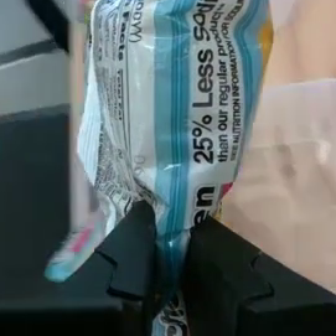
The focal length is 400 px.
Q1. If you stretched a string from the spot at (195, 181) straight to the blue-edged noodle packet near (175, 60), how long would it be? Use a full sentence.
A1. Measured in 3D, the distance from the spot at (195, 181) to the blue-edged noodle packet near (175, 60) is 2.6 cm.

Q2. What's the camera depth reading for the blue-edged noodle packet near (175, 60)? Use a full sentence.
A2. In camera coordinates, the blue-edged noodle packet near (175, 60) has a depth of 8.1 cm.

Q3. the spot at (275, 315) further than 6.6 cm from cam
A3. Nope

Q4. Is the spot at (284, 217) in excess of 22 cm from the lens?
A4. Yep

Q5. How much extra depth does the spot at (58, 133) have over the spot at (161, 81)? Use a full sentence.
A5. Taking the spot at (161, 81) as the reference, the spot at (58, 133) is farther away by 123.7 cm.

